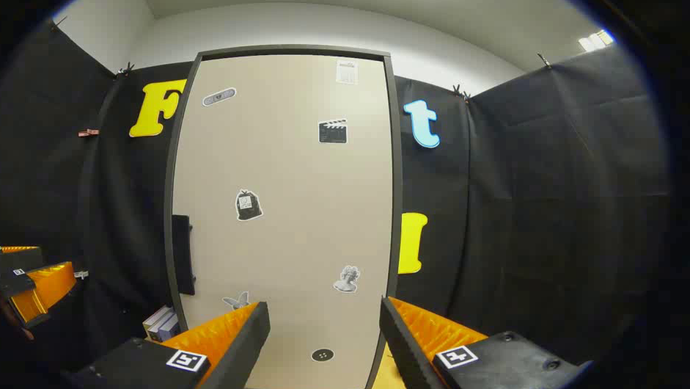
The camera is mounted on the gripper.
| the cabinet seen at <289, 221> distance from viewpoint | 12.0 in. |
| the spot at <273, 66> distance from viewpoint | 12.5 in. |
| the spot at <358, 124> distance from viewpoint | 13.0 in. |
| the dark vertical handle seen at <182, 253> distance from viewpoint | 10.4 in. |
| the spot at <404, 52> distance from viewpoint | 48.0 in. |
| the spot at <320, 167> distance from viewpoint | 12.5 in. |
